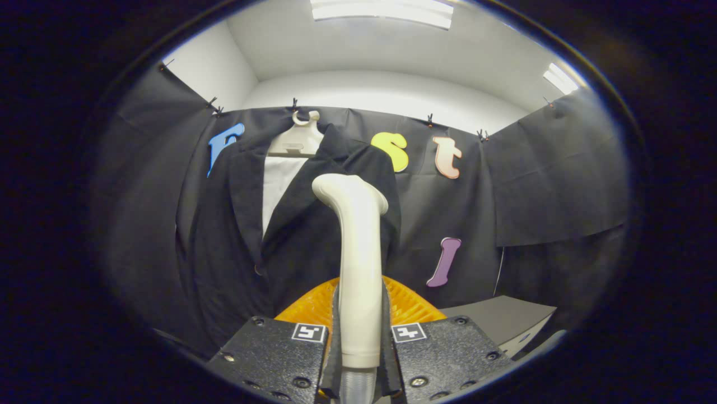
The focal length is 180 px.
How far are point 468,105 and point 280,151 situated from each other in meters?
1.74

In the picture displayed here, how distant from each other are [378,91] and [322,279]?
1612 mm

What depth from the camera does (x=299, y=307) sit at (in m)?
0.09

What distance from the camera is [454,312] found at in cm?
41.9

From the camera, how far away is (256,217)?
257 millimetres

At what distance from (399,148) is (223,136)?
98.8cm

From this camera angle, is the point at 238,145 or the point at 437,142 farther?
the point at 437,142

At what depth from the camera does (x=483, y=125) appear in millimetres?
1130

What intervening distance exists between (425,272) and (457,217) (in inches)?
13.96

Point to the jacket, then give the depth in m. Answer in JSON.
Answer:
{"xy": [236, 235], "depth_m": 0.242}

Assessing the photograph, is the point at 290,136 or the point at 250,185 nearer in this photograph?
the point at 250,185

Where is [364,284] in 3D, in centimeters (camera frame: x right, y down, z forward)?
(0.0, 5.7, 10.3)

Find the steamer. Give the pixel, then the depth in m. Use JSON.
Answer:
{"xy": [358, 264], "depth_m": 0.113}

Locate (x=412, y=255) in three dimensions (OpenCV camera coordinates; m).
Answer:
(0.222, 0.262, 0.774)

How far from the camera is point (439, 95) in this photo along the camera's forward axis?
123.6cm

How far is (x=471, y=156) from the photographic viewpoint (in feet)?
3.02

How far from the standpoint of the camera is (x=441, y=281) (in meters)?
0.78

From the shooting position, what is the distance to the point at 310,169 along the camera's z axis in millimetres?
286

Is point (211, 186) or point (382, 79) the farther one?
point (382, 79)
